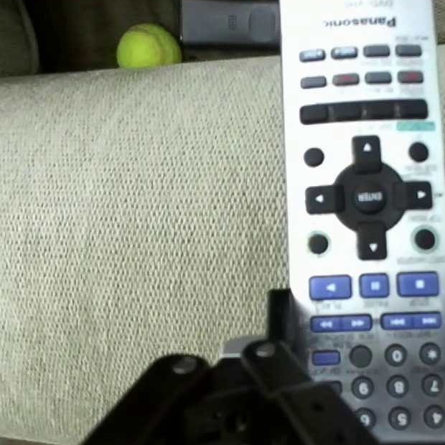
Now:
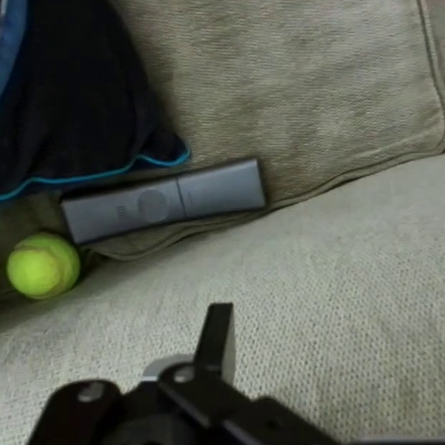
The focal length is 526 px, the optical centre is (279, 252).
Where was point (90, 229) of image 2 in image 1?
[199, 32]
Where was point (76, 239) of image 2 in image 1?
[184, 39]
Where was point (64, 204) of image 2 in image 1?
out of view
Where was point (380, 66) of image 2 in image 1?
out of view
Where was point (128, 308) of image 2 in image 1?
[210, 66]
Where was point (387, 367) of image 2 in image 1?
hidden
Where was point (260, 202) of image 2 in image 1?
hidden
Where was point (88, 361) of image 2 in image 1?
[162, 87]
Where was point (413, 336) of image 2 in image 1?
out of view
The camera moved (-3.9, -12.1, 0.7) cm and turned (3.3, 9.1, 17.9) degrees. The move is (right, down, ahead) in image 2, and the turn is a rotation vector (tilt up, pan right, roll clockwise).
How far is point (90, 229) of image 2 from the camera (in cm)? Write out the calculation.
Same point in image 1: (199, 32)
Lens distortion: small
With the camera's turn undone = (199, 32) rotated by (-3.3, -9.1, -17.9) degrees = (53, 106)
Disparity in y = 106 - 229 = -123 px
Pixels from centre = 106 - 252 = -146 px
Depth = (focal length · move down - pixels from centre · move ahead) / disparity = (526 · (-12.1) - (-146) · 0.7) / (-123) = (-6364.6 - (-102.2)) / (-123) = -6262.4 / (-123) = 50.9 cm
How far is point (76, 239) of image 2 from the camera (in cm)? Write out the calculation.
Same point in image 1: (184, 39)
Lens distortion: small
With the camera's turn undone = (184, 39) rotated by (-3.3, -9.1, -17.9) degrees = (39, 117)
Disparity in y = 117 - 239 = -122 px
Pixels from centre = 117 - 252 = -135 px
Depth = (focal length · move down - pixels from centre · move ahead) / disparity = (526 · (-12.1) - (-135) · 0.7) / (-122) = (-6364.6 - (-94.5)) / (-122) = -6270.1 / (-122) = 51.4 cm
